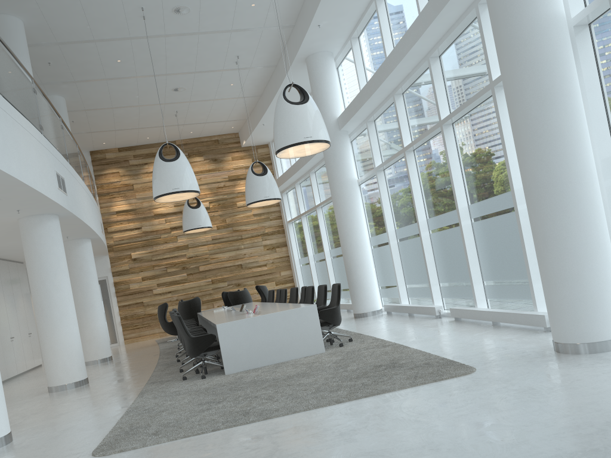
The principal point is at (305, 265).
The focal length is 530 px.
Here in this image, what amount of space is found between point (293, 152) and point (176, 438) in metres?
4.92

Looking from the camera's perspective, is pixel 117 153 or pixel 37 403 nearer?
pixel 37 403

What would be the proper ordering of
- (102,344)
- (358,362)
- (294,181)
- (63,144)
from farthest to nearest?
(294,181), (102,344), (63,144), (358,362)

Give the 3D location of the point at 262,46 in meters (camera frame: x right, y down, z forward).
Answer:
(-1.02, -5.19, 12.51)

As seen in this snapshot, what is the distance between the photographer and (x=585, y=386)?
13.0 ft

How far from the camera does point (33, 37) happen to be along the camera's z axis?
404 inches

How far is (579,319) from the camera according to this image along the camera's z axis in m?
4.90

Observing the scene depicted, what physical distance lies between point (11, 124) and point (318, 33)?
662cm

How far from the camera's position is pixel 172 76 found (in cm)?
1323

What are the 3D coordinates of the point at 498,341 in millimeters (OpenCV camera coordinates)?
(2291, 900, 6281)

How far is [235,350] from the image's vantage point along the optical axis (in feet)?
24.8

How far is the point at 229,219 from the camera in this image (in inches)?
744

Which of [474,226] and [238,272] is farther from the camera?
[238,272]

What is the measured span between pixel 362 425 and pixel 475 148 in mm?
5242

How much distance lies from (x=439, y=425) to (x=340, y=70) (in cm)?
1092

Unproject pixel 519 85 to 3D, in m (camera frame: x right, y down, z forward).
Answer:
(2.03, -1.71, 5.03)

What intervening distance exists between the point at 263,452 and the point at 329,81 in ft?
32.8

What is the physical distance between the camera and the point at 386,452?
335 cm

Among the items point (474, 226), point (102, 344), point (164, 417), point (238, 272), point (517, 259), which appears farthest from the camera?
point (238, 272)

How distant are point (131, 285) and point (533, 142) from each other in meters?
15.5

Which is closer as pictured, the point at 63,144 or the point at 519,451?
the point at 519,451

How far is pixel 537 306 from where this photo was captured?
6.74 metres

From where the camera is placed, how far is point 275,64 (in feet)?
44.9
